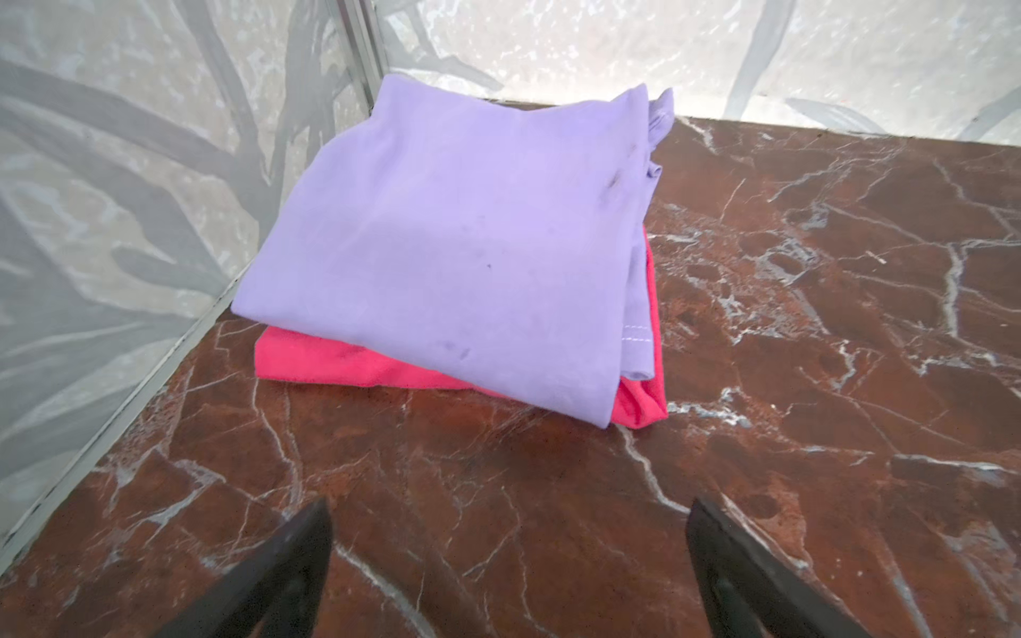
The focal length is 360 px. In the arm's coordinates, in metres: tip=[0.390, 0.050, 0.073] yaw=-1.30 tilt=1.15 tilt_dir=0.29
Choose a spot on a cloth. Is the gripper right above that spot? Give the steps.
Cloth: pixel (448, 251)
Where the gripper would land: (511, 561)
Error right in the picture: about -0.028 m
Error up in the picture: about 0.115 m
Picture right, in the arm's axes = (cos(yaw), sin(yaw)) = (cos(-1.30), sin(-1.30)) = (0.267, -0.964)
Picture up, in the arm's axes = (-sin(yaw), cos(yaw)) = (0.964, 0.267)
Move = error right * picture right + error up * picture up = -0.028 * (0.267, -0.964) + 0.115 * (0.964, 0.267) = (0.103, 0.058) m
Target = tip + move = (0.390, 0.050) + (0.103, 0.058) = (0.493, 0.108) m
Length of the move = sqrt(0.103^2 + 0.058^2) = 0.118 m
Lined up (within 0.02 m)? 0.118 >= 0.02, so no
